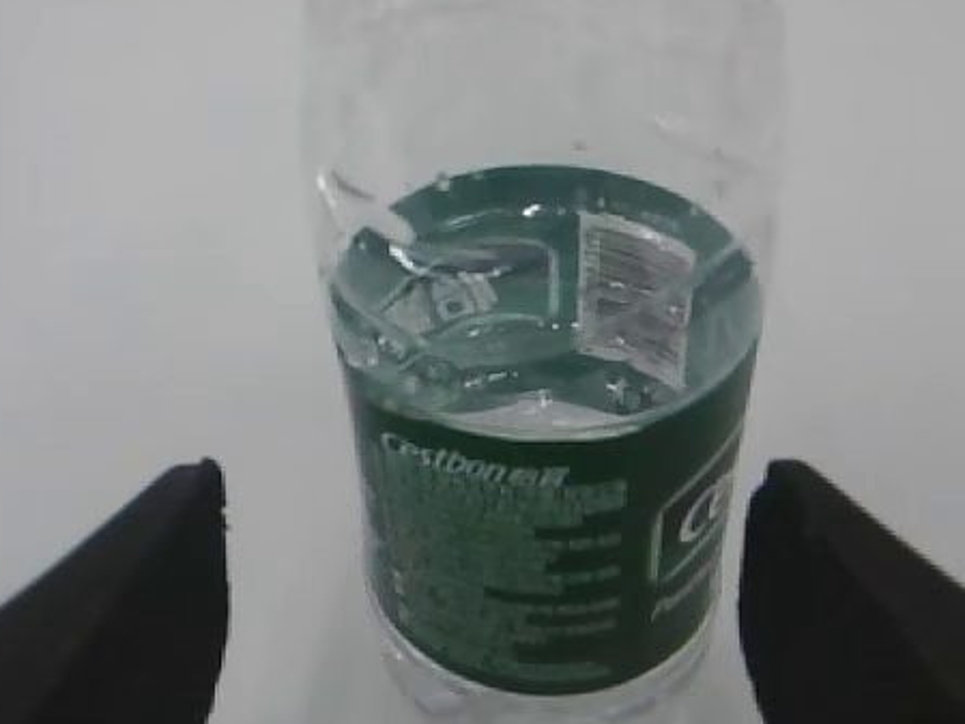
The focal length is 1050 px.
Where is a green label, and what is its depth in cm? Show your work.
Position in the image: (549, 566)
Edges: (368, 534), (724, 519)
Size in the image = sqrt((724 - 368)^2 + (534 - 519)^2) = 356 px
Real size ≈ 5.1 cm
Depth = focal length * real size / size in the image = 1050 * 5.1 / 356 = 15.0 cm
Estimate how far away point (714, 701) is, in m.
0.183
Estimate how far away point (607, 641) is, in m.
0.149
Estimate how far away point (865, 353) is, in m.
0.248
